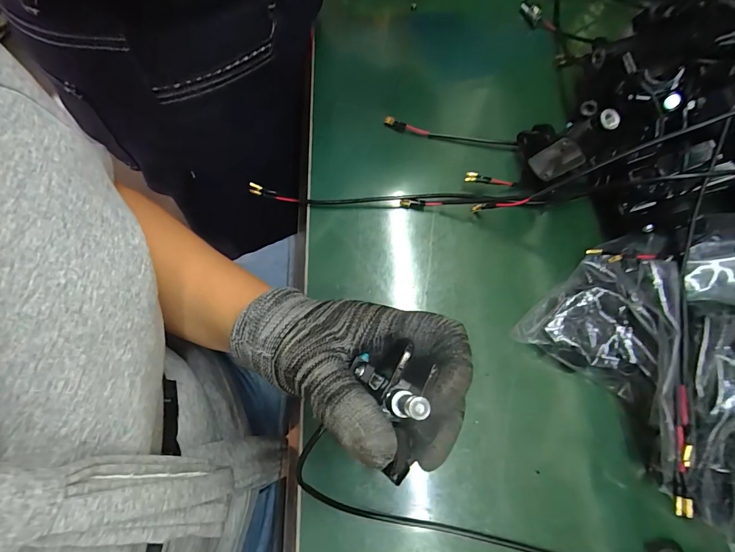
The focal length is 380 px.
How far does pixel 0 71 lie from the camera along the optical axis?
173 mm

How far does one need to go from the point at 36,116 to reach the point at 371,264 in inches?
8.67

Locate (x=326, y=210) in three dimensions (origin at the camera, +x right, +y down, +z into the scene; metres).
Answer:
(-0.036, -0.057, 0.335)

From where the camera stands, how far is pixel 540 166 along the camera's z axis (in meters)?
0.335

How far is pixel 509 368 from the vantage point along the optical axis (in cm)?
29.0

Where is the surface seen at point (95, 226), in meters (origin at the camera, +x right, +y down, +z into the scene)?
(-0.126, -0.023, 0.178)

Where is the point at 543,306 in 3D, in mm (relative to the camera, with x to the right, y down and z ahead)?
(138, 24, 300)

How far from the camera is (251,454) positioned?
301 mm

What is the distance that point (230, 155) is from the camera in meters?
0.372

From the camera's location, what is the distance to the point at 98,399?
15.8 cm

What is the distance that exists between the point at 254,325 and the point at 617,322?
0.245 meters

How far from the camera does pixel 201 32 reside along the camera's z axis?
0.294 metres

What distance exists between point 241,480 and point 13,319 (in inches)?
7.80

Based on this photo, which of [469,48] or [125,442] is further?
[469,48]

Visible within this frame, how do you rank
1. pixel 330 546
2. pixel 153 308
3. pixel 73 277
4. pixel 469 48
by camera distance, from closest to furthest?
pixel 73 277, pixel 153 308, pixel 330 546, pixel 469 48

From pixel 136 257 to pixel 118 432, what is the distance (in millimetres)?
81

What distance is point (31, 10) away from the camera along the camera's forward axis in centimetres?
26.5

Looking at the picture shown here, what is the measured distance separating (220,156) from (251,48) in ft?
0.327

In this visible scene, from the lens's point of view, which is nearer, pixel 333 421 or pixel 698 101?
pixel 333 421

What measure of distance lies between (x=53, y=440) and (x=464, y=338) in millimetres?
182

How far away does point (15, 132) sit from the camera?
166 mm

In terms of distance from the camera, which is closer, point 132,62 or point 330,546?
point 330,546

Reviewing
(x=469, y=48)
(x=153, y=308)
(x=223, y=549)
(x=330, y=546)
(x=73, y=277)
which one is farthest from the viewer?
(x=469, y=48)
